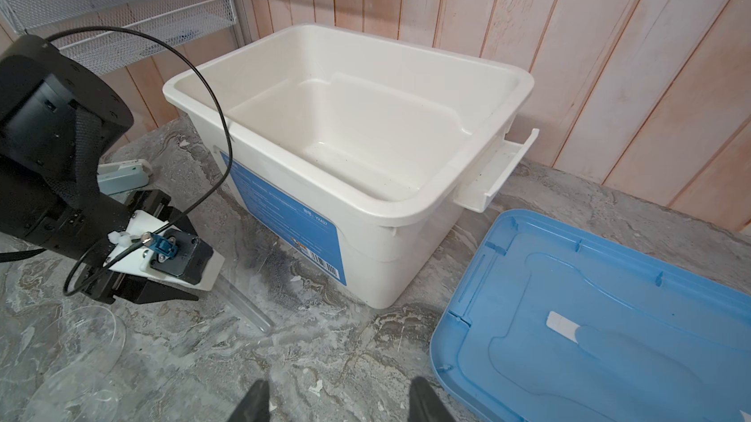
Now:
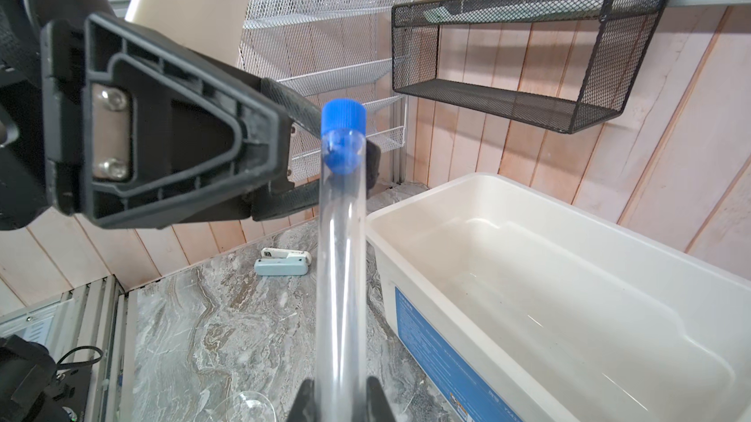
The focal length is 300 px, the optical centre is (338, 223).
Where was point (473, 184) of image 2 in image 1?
[295, 37]
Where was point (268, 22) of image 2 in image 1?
out of view
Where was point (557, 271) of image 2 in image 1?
[379, 109]
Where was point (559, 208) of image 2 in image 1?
[367, 41]
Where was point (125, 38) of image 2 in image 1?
moved
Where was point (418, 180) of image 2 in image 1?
hidden
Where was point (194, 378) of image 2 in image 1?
[10, 322]
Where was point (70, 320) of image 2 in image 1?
out of view
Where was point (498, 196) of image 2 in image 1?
[321, 47]
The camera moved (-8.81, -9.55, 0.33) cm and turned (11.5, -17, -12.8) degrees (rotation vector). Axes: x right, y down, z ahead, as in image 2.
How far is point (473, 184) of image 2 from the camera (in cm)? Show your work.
In image 1: (295, 37)
Lens distortion: small, but non-square pixels can throw off triangulation
Depth ≈ 45.2 cm
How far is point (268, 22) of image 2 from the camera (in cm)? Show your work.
In image 1: out of view, so can't triangulate
Depth ≈ 48.8 cm
